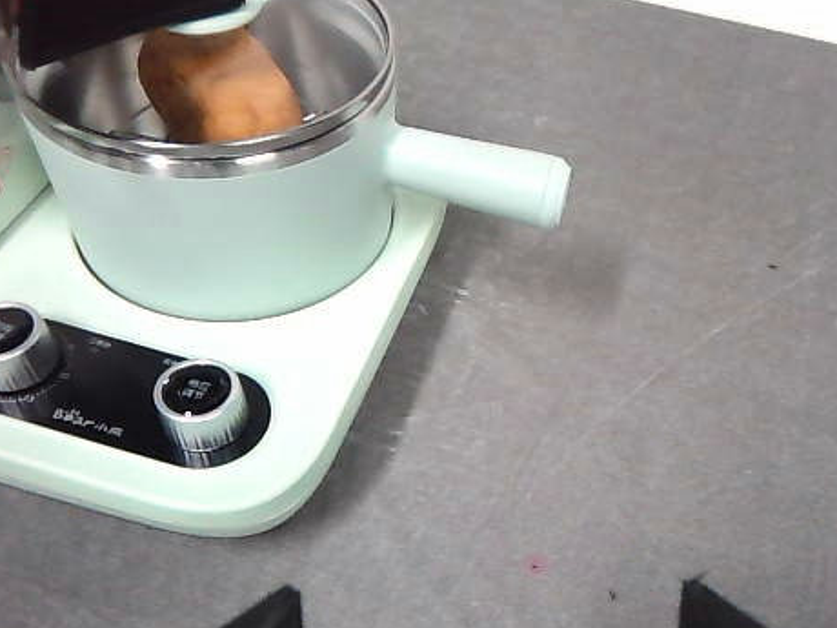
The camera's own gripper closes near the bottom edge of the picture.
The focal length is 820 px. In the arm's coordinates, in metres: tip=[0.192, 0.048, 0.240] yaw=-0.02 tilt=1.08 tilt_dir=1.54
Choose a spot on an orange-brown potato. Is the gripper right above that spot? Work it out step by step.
Orange-brown potato: at (217, 81)
Going straight down, the gripper lands: below the image
Gap right in the image ≈ -0.114 m
Gap up in the image ≈ 0.271 m
Image right, in the arm's axes = (cos(yaw), sin(yaw)) = (cos(-0.02), sin(-0.02)) = (1.000, -0.020)
Image up, in the arm's axes = (-sin(yaw), cos(yaw)) = (0.020, 1.000)
Move = gap right · image right + gap up · image up = -0.114 · (1.000, -0.020) + 0.271 · (0.020, 1.000) = (-0.109, 0.273) m
Target = tip + move = (0.192, 0.048) + (-0.109, 0.273) = (0.083, 0.321) m
Distance to move = √((-0.109)² + 0.273²) = 0.294 m
Lined up (within 0.02 m)? 0.294 ≥ 0.02, so no
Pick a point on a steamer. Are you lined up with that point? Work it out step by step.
Steamer: at (211, 219)
Going straight down, the gripper lands: below the image
Gap right in the image ≈ -0.109 m
Gap up in the image ≈ 0.212 m
Image right, in the arm's axes = (cos(yaw), sin(yaw)) = (cos(-0.02), sin(-0.02)) = (1.000, -0.020)
Image up, in the arm's axes = (-sin(yaw), cos(yaw)) = (0.020, 1.000)
Move = gap right · image right + gap up · image up = -0.109 · (1.000, -0.020) + 0.212 · (0.020, 1.000) = (-0.105, 0.214) m
Target = tip + move = (0.192, 0.048) + (-0.105, 0.214) = (0.087, 0.262) m
Distance to move = √((-0.105)² + 0.214²) = 0.238 m
Lined up (within 0.02 m)? 0.238 ≥ 0.02, so no
